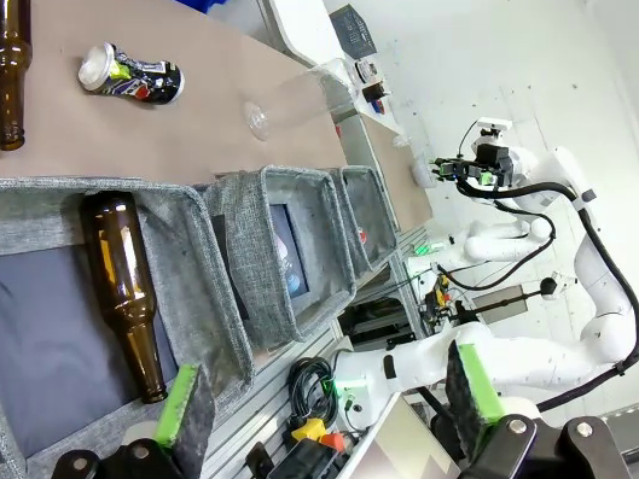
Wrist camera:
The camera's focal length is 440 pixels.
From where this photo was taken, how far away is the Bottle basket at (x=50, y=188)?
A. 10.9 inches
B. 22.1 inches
A
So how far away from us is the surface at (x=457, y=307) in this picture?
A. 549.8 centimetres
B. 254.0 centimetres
B
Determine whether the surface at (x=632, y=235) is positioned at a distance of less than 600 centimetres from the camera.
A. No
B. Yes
B
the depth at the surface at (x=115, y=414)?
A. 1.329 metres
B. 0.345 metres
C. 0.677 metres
B
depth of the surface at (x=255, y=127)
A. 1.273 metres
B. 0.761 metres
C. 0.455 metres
B
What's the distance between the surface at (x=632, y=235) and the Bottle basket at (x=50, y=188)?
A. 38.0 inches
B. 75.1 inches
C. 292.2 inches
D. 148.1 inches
D
